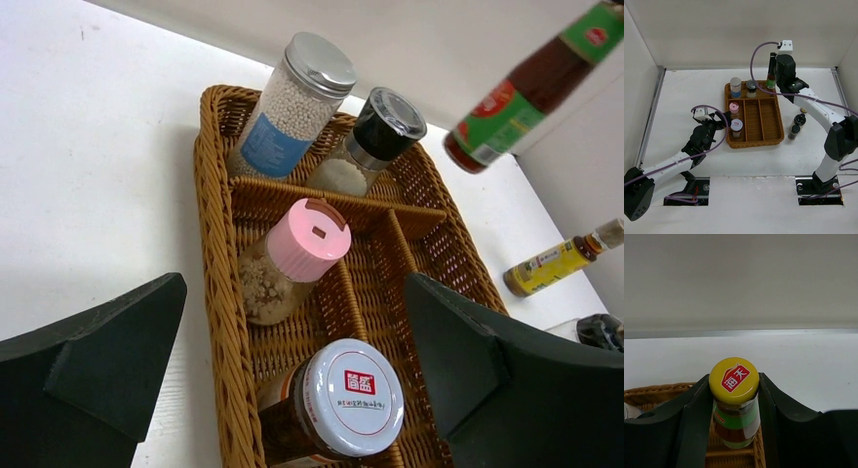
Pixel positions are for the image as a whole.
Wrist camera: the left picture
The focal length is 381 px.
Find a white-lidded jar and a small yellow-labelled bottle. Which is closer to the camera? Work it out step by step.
White-lidded jar: pixel (345, 401), depth ≈ 20.3 cm
Small yellow-labelled bottle: pixel (557, 263), depth ≈ 47.7 cm
Comparison: 20.3 < 47.7
Closer to the camera: white-lidded jar
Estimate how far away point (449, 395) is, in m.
0.103
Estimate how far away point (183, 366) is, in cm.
27.2
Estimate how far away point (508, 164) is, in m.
0.775
